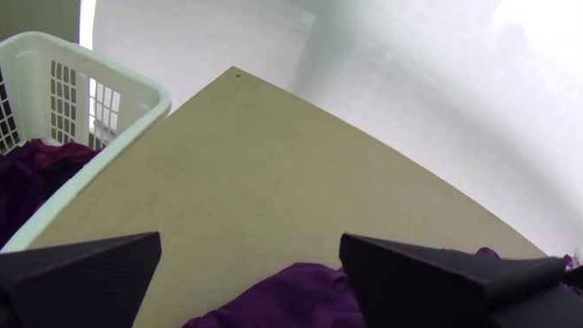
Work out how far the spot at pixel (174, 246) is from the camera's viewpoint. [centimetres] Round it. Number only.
25
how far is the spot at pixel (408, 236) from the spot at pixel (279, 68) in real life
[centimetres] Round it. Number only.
39
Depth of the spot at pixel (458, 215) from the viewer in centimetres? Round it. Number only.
46
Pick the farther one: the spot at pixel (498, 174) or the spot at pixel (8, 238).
spot at pixel (498, 174)
